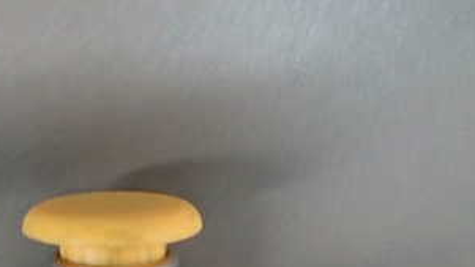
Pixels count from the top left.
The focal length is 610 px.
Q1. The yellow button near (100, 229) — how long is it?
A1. 1.6in.

